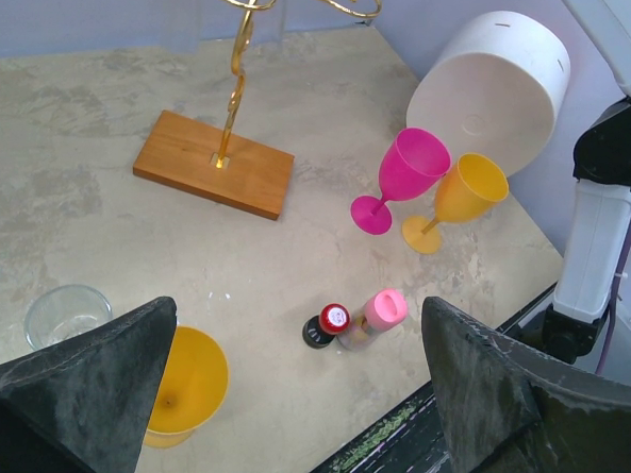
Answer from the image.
**Question:** Range to the surface at <144, 135>?
**Answer:** The surface at <144, 135> is at a depth of 0.621 metres.

**Question:** Let me know the depth of the surface at <305, 361>.
**Answer:** The camera is separated from the surface at <305, 361> by 0.534 metres.

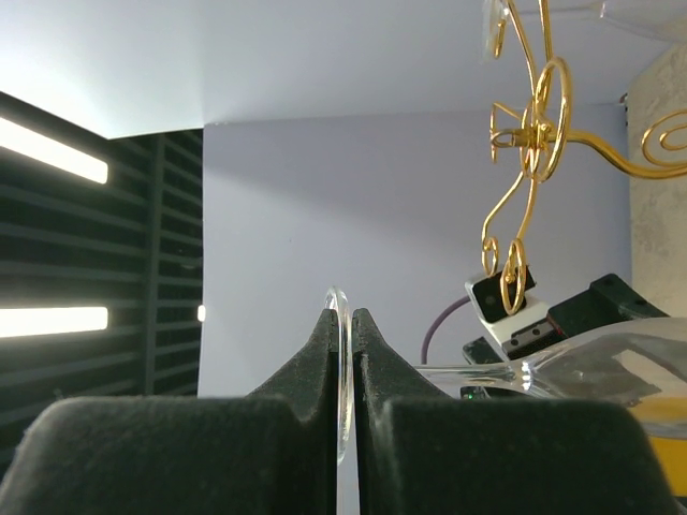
**Question:** Range to the surface at <410, 377>?
**Answer:** The surface at <410, 377> is at a depth of 0.085 metres.

**Question:** Let me know the depth of the surface at <661, 152>.
**Answer:** The camera is separated from the surface at <661, 152> by 0.692 metres.

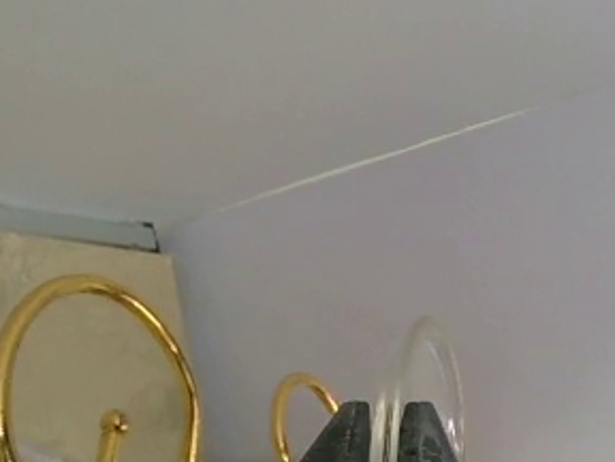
**Question:** Range to the surface at <142, 411>?
**Answer:** The surface at <142, 411> is at a depth of 0.734 metres.

**Question:** Let me know the depth of the surface at <537, 266>.
**Answer:** The camera is separated from the surface at <537, 266> by 0.720 metres.

